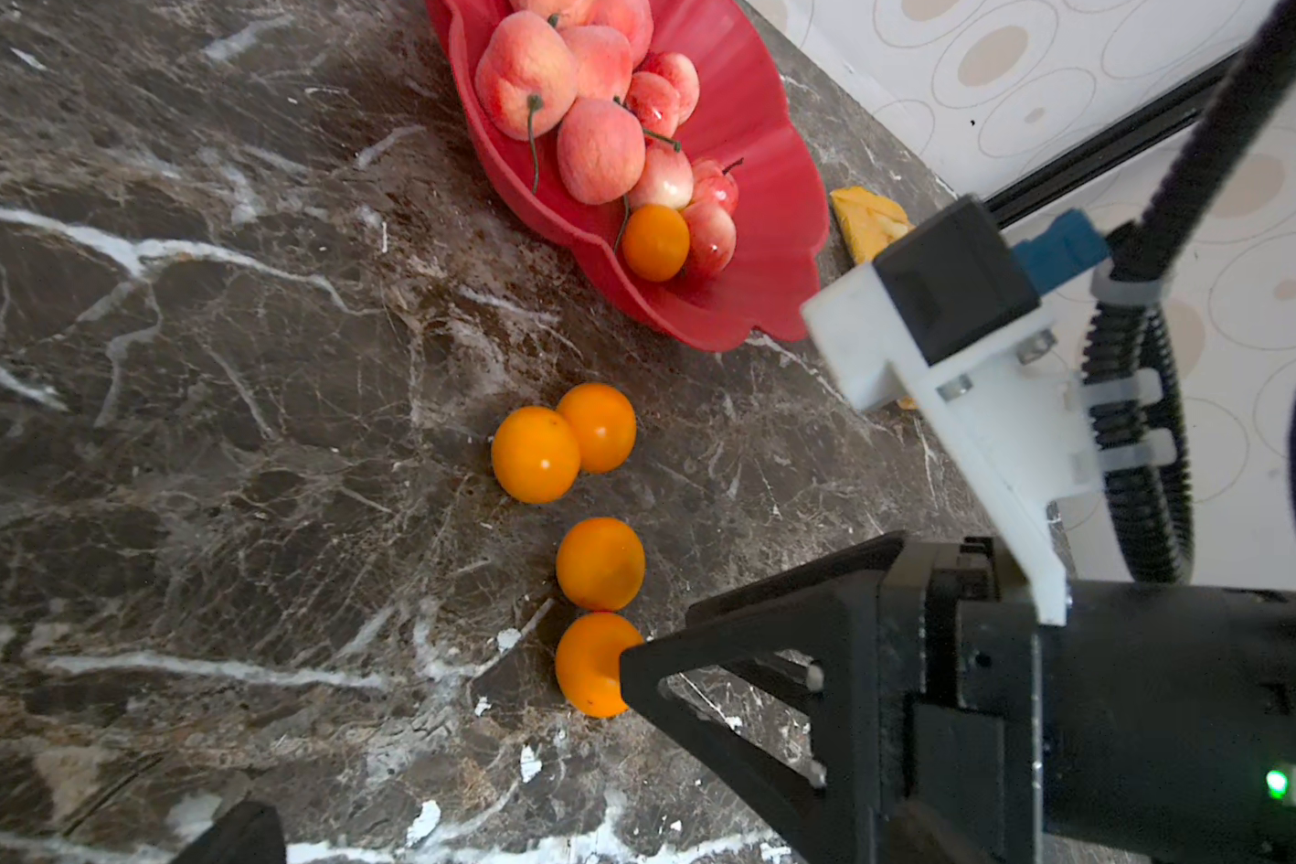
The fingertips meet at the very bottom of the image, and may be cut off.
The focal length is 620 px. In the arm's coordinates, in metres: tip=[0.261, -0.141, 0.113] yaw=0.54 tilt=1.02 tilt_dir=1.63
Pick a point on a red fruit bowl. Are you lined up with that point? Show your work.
Red fruit bowl: pixel (742, 125)
Where the gripper would land if it went straight down: (352, 802)
Error right in the picture ~ 0.170 m
Error up in the picture ~ 0.332 m
Picture right, in the arm's axes = (cos(yaw), sin(yaw)) = (cos(0.54), sin(0.54)) = (0.858, 0.514)
Picture up, in the arm's axes = (-sin(yaw), cos(yaw)) = (-0.514, 0.858)
Move = error right * picture right + error up * picture up = 0.170 * (0.858, 0.514) + 0.332 * (-0.514, 0.858) = (-0.025, 0.372) m
Goal = tip + move = (0.261, -0.141) + (-0.025, 0.372) = (0.236, 0.231) m
Length of the move = sqrt((-0.025)**2 + 0.372**2) = 0.373 m
Lined up (within 0.02 m)? 0.373 >= 0.02, so no
